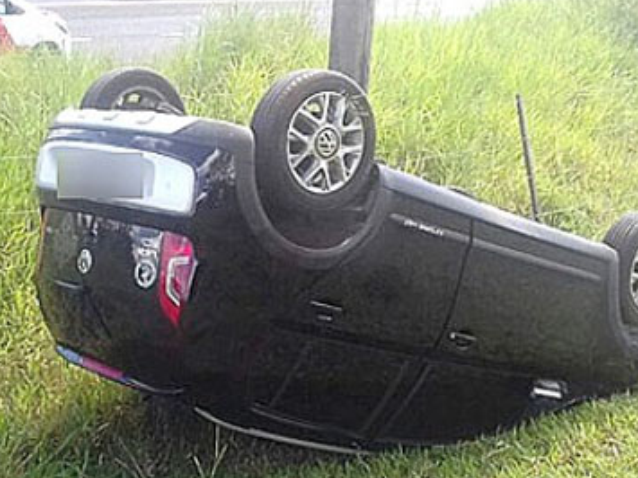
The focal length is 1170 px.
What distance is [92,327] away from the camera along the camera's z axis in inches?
141

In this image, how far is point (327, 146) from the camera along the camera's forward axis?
3.52 metres

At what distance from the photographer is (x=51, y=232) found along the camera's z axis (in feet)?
12.0

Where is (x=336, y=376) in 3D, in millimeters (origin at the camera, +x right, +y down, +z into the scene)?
(58, 442, 3753)

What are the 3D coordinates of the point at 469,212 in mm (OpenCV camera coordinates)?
(500, -86, 3906)

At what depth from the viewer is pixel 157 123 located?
3.42 metres

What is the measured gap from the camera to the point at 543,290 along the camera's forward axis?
4.22m

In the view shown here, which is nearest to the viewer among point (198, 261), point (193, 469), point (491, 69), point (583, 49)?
point (198, 261)

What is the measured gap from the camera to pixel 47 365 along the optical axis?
4402mm

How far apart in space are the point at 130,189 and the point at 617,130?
6374 millimetres

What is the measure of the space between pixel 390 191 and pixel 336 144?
0.82ft

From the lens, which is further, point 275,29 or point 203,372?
point 275,29

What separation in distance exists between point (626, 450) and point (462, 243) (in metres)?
0.94

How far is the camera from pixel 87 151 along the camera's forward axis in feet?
11.5

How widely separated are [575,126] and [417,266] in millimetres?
5284

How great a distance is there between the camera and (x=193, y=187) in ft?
10.7

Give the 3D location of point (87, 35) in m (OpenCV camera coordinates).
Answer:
(-2.40, -2.11, 12.12)

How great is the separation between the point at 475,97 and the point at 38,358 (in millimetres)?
4454

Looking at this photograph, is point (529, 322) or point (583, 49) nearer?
point (529, 322)

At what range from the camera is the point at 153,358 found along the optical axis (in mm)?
3486

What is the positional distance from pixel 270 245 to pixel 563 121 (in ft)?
18.8

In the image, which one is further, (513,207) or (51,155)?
(513,207)

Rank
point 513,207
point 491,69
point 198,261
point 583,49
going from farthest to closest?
point 583,49, point 491,69, point 513,207, point 198,261
